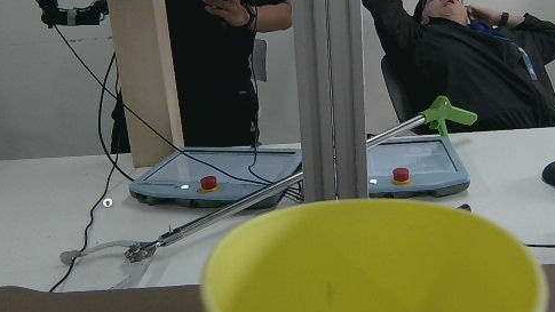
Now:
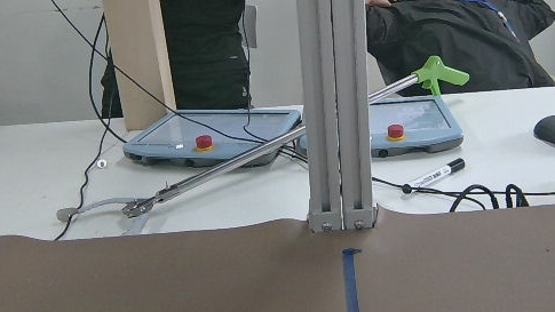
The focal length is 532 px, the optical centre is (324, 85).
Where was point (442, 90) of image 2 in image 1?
[450, 130]
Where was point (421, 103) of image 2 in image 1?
[428, 144]
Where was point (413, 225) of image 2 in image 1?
hidden
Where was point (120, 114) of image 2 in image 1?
[128, 150]
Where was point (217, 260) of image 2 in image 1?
out of view
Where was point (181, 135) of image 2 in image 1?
[186, 175]
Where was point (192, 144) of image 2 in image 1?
[197, 185]
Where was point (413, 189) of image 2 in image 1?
hidden
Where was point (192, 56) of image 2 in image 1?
[202, 91]
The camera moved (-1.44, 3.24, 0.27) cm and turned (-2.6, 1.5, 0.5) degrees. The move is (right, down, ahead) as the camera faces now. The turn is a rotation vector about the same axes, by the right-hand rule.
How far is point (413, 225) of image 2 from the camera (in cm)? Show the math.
Match in image 1: hidden, so can't triangulate
Depth ≈ 55.1 cm
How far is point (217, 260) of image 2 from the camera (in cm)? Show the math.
Match in image 1: out of view, so can't triangulate
Depth ≈ 51.6 cm
